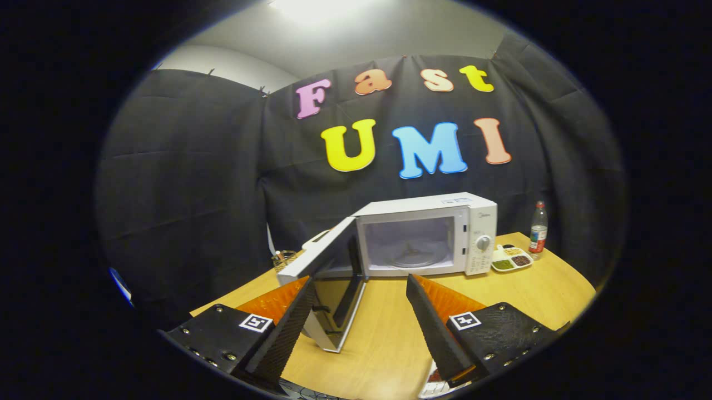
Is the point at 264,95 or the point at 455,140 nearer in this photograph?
the point at 455,140

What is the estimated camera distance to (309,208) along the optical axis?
3.371 ft

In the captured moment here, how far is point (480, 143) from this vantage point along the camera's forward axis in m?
0.724

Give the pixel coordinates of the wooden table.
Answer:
(384, 344)

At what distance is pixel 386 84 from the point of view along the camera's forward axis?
2.694 ft

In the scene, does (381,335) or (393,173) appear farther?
(393,173)

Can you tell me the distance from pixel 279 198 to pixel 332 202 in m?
0.345

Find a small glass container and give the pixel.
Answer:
(283, 259)

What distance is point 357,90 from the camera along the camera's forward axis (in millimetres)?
876

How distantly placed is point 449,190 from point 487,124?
491 mm

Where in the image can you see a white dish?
(436, 384)

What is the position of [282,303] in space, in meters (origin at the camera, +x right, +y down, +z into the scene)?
(-0.053, 0.074, 0.099)

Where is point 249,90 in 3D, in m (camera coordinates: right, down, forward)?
(-0.779, -0.931, 0.821)

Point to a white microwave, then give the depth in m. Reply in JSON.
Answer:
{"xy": [439, 214], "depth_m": 0.425}

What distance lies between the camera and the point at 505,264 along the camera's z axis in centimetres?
40.1

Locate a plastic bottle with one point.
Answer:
(538, 229)

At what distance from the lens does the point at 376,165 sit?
902mm

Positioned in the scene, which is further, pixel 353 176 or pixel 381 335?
pixel 353 176

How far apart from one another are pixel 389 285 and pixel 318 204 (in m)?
0.684

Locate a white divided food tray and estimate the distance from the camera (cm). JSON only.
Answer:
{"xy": [512, 259], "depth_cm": 40.4}

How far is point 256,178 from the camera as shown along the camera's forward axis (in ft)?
3.195

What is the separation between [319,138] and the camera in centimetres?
96.9

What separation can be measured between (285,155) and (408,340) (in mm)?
1157
